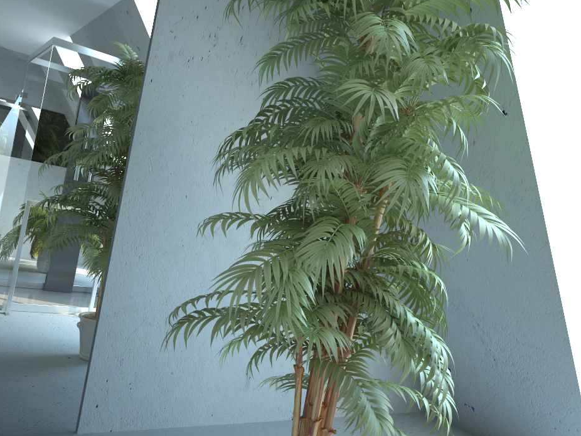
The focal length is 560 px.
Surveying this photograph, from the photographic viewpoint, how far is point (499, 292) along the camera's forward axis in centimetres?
261

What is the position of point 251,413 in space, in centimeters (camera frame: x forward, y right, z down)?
(286, -20, 101)

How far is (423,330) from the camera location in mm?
1507

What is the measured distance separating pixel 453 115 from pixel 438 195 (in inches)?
21.9

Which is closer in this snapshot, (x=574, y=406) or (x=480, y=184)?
(x=480, y=184)

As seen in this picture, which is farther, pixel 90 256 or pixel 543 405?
pixel 543 405

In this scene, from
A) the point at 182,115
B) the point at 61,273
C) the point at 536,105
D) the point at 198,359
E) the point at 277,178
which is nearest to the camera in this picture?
the point at 277,178

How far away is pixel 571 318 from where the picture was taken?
2.41 m

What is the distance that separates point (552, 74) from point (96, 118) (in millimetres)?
1823

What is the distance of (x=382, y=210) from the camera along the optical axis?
1703 millimetres

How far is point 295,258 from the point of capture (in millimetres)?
1428

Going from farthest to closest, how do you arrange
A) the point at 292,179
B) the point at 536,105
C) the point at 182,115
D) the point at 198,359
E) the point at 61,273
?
the point at 198,359 > the point at 182,115 > the point at 61,273 > the point at 536,105 > the point at 292,179

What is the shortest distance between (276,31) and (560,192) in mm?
1494

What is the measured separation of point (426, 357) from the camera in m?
1.52

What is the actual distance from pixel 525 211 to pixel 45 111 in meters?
1.96

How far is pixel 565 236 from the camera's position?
7.59 ft

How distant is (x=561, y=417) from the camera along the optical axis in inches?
106

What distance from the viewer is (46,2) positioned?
2.15 meters

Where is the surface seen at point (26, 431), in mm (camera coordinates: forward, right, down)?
(2259, -1074, 869)

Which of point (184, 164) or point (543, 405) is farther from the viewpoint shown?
point (543, 405)

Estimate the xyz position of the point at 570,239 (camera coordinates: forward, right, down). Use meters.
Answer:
(2.33, 1.17, 0.09)

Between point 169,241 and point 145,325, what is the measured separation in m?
0.39

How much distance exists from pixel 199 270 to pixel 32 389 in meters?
0.84
